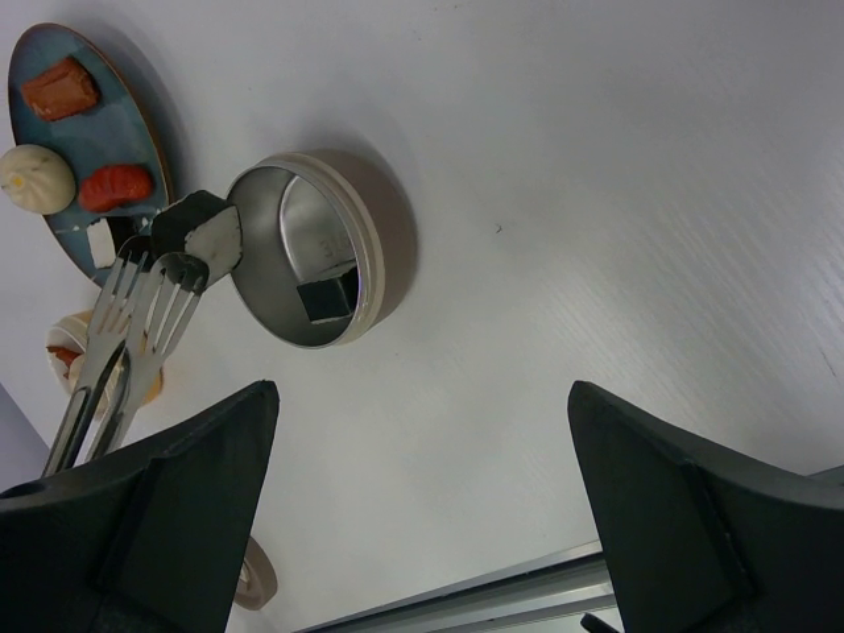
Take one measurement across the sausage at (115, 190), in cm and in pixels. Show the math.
Physical span ~ 2.9 cm
Opposite edges: (107, 167), (120, 204)
Span in the image = sqrt((120 - 107)**2 + (204 - 167)**2) = 39 px
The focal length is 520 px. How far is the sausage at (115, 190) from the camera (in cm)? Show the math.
Depth = focal length * physical span / span in the image = 520 * 2.9 / 39 = 38.7 cm
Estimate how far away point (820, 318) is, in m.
0.216
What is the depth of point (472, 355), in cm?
31.9
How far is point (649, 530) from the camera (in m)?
0.096
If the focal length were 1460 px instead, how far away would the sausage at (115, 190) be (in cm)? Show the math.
Depth = focal length * physical span / span in the image = 1460 * 2.9 / 39 = 108.6 cm
